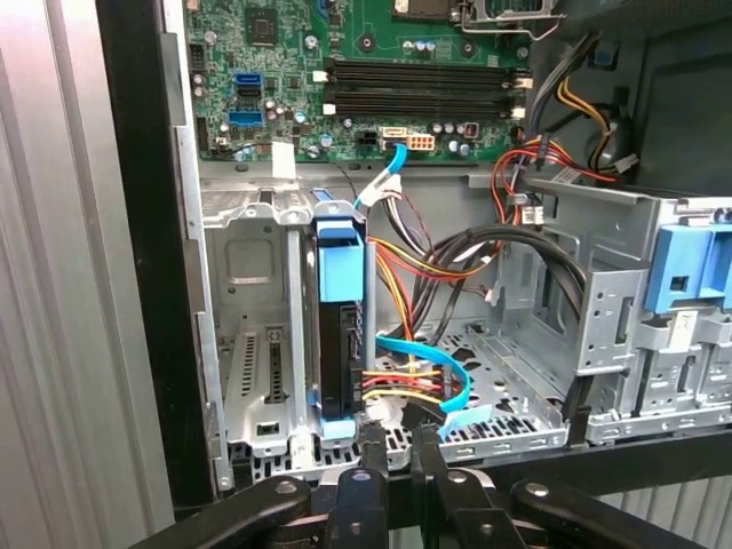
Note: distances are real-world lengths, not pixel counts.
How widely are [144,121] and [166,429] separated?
13.1 centimetres

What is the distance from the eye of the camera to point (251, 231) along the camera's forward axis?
35.5 centimetres

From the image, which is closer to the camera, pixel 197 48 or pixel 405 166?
pixel 197 48

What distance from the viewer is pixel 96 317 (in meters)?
0.35

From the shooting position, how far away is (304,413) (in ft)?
0.77

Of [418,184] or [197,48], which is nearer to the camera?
[197,48]

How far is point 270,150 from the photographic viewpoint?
0.32 metres

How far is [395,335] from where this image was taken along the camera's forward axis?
0.32m

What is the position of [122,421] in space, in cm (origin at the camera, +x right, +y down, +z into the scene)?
(-20.7, 12.1, 38.3)

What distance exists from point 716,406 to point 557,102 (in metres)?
0.25

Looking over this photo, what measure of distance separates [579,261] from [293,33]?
246mm

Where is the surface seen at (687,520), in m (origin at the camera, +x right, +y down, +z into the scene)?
(0.391, 0.292, 0.543)

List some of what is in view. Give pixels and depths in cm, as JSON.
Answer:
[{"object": "disk", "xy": [340, 344], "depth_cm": 23.0}]

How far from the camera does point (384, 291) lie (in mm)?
381

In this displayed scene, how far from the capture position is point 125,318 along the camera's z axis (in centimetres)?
35.8

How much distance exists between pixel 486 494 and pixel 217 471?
0.520ft

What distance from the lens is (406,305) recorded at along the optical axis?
31.8 centimetres

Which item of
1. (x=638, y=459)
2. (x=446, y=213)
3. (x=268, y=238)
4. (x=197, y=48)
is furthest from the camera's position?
(x=446, y=213)
